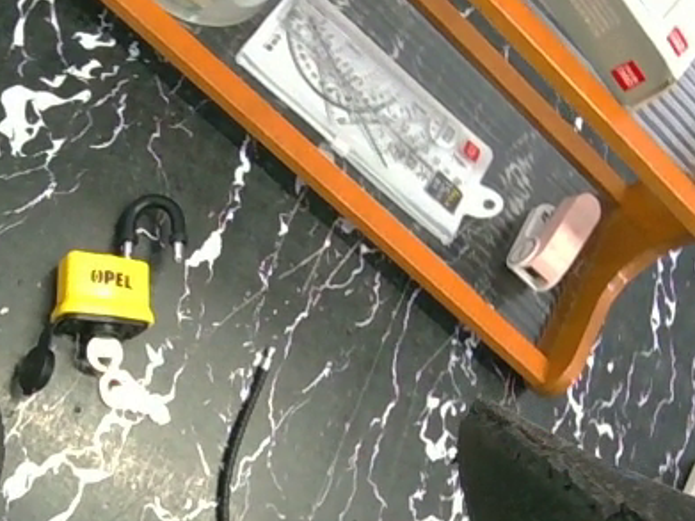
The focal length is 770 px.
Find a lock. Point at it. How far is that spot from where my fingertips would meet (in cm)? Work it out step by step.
Where the fingertips would meet: pixel (227, 415), depth ≈ 14.9 cm
Lock: pixel (100, 308), depth ≈ 38.0 cm
Forward = object depth − fingertip depth = 38.0 − 14.9 = 23.1 cm
Right of the fingertips ≈ -6.7 cm
Down from the fingertips ≈ -2.5 cm
Total distance = √(forward² + right² + down²) = √(23.1² + (-6.7)² + (-2.5)²) = 24.2 cm
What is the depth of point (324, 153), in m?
0.47
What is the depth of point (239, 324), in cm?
44.4
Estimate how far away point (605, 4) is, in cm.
35.3
